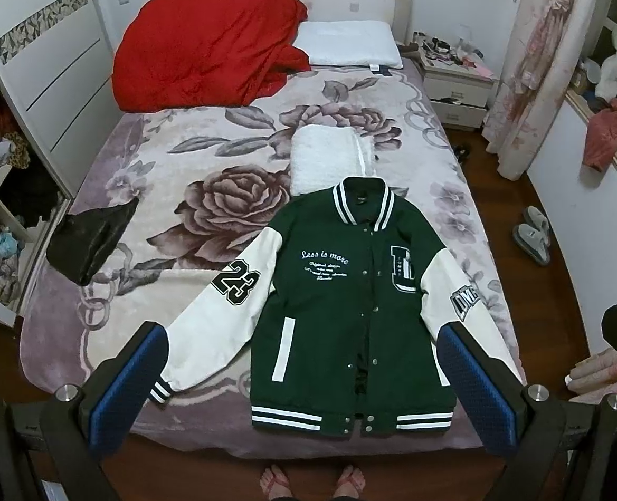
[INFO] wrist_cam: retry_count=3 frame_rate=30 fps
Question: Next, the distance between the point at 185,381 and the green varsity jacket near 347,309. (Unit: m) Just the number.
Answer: 0.389

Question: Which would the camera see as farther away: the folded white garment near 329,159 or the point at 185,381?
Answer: folded white garment near 329,159

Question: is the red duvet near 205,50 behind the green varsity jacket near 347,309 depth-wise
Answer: yes

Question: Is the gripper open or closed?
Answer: The gripper is open.

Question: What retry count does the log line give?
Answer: 3

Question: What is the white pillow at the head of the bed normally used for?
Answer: Resting the head while sleeping

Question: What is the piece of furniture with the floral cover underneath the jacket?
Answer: A bed

